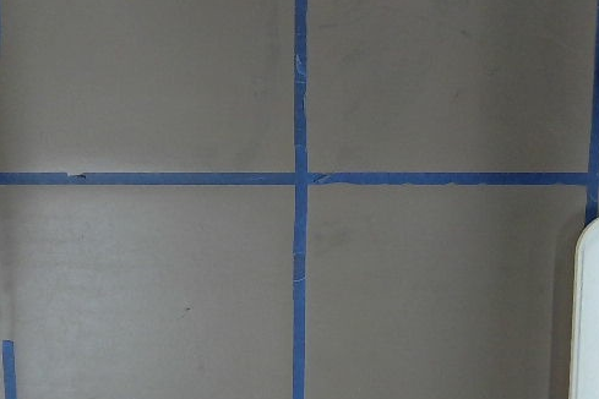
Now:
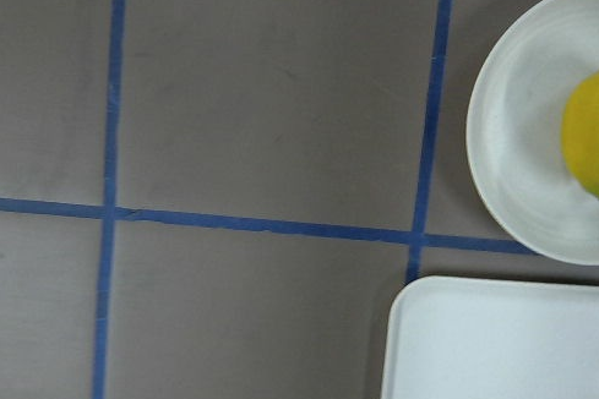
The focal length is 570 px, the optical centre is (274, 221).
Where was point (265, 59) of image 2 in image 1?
[441, 21]
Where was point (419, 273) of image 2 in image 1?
[598, 211]
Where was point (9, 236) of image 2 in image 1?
[209, 208]
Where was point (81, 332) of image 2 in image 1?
[279, 294]
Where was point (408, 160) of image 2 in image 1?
[581, 105]
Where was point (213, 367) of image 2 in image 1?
[406, 318]
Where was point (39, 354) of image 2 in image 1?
[241, 318]
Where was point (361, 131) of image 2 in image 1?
[536, 81]
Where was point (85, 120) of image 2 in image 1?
[275, 93]
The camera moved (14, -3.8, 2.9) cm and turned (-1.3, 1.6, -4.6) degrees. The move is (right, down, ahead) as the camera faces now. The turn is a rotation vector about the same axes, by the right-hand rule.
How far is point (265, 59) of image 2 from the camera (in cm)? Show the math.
Same point in image 1: (441, 21)
Lens distortion: small
Without the rotation = (441, 21) rotated by (1.3, -1.6, 4.6) degrees = (441, 22)
Disparity in x = 441 - 265 = 176 px
Pixels from centre = 441 - 274 = 167 px
Depth = (focal length * move right - pixels from centre * move ahead) / disparity = (570 * 14 - 167 * 2.9) / 176 = (7980 - 484.3) / 176 = 7495.7 / 176 = 42.6 cm
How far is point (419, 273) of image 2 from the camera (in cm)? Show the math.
Same point in image 1: (598, 211)
Lens distortion: small
Without the rotation = (598, 211) rotated by (1.3, -1.6, 4.6) degrees = (578, 223)
Disparity in x = 578 - 419 = 159 px
Pixels from centre = 578 - 274 = 304 px
Depth = (focal length * move right - pixels from centre * move ahead) / disparity = (570 * 14 - 304 * 2.9) / 159 = (7980 - 881.6) / 159 = 7098.4 / 159 = 44.6 cm
